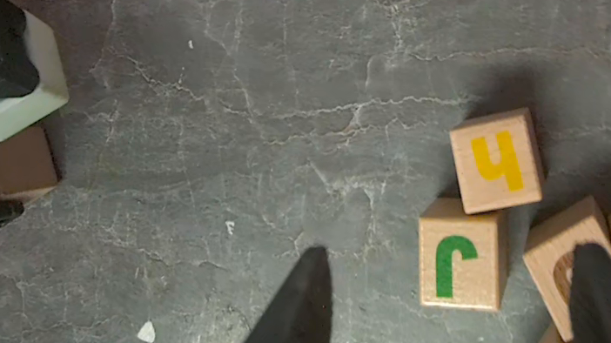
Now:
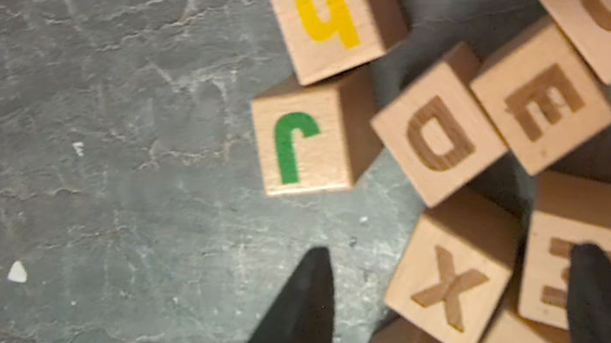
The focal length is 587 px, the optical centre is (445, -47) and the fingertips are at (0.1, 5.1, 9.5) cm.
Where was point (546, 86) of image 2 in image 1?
out of view
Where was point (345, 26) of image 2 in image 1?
[511, 170]
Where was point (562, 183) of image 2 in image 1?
out of view
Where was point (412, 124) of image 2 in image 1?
[559, 264]
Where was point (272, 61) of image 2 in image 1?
[419, 181]
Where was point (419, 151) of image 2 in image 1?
[562, 289]
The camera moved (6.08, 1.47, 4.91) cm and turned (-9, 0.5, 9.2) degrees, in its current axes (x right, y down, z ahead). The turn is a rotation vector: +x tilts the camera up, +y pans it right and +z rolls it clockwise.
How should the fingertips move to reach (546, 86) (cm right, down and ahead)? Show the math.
In image 1: out of view, so can't triangulate
Depth ≈ 16.2 cm
Right of the camera ≈ 2.8 cm
Down from the camera ≈ 3.4 cm
From the fingertips = (right, down, depth) − fingertips = (2.8, 3.4, 16.2) − (0.1, 5.1, 9.5) = (2.7, -1.7, 6.7) cm
Between the fingers? no
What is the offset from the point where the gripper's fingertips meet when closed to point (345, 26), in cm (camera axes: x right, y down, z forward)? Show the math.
In image 1: (511, 170)
Lens distortion: small
Without the rotation = (511, 170) rotated by (9, -0.5, -9.2) degrees = (528, 58)
Disparity in x = 528 − 345 = 183 px
Pixels from centre = 528 − 445 = 83 px
Depth = (focal length × move right − pixels from centre × move ahead) / disparity = (587 × 6.08 − 83 × 4.91) / 183 = (3568.96 − 407.53) / 183 = 3161.43 / 183 = 17.3 cm
Right of the camera ≈ -3.0 cm
Down from the camera ≈ 2.0 cm
From the fingertips = (right, down, depth) − fingertips = (-3.0, 2.0, 17.3) − (0.1, 5.1, 9.5) = (-3.1, -3.1, 7.8) cm
Between the fingers? no
